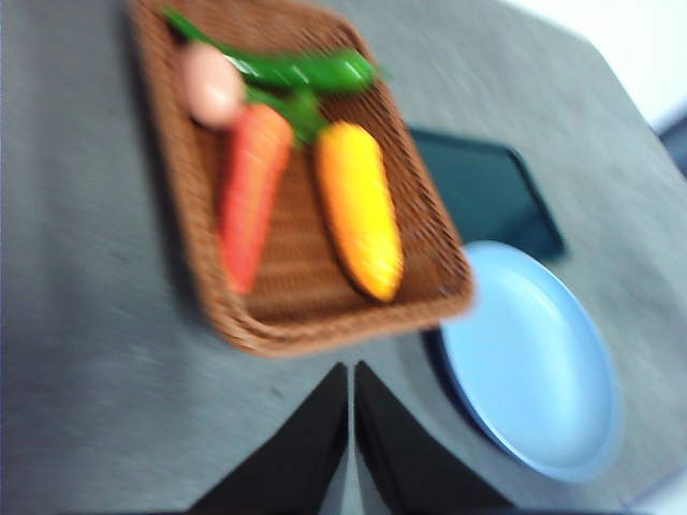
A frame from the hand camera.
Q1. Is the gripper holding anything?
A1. No, the black gripper looks empty and is not holding anything.

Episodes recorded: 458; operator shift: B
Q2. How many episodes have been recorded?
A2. 458 episodes

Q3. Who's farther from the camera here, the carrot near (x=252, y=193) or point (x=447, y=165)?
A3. Point (x=447, y=165).

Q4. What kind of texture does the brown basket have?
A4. A woven, wicker-like texture

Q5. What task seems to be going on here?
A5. The robot may be about to pick up or move the food-like items or dishes on the table, but no action is clearly under way.

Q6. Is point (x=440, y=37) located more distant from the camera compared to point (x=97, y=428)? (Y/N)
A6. Y.

